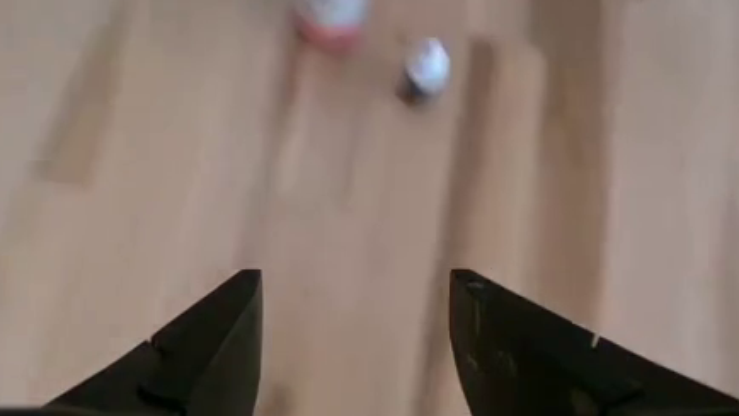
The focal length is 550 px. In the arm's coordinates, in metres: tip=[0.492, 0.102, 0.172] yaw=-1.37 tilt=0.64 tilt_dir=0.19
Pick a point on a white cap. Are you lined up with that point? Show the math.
White cap: pixel (424, 69)
Spot straight below the gripper: (327, 327)
Gap right in the picture ≈ 0.046 m
Gap up in the picture ≈ 0.119 m
Picture right, in the arm's axes = (cos(yaw), sin(yaw)) = (cos(-1.37), sin(-1.37)) = (0.199, -0.980)
Picture up, in the arm's axes = (-sin(yaw), cos(yaw)) = (0.980, 0.199)
Move = gap right × picture right + gap up × picture up = 0.046 × (0.199, -0.980) + 0.119 × (0.980, 0.199) = (0.126, -0.021) m
Goal = tip + move = (0.492, 0.102) + (0.126, -0.021) = (0.618, 0.081) m
Length of the move = √(0.126² + (-0.021)²) = 0.128 m
Lined up (within 0.02 m)? 0.128 ≥ 0.02, so no
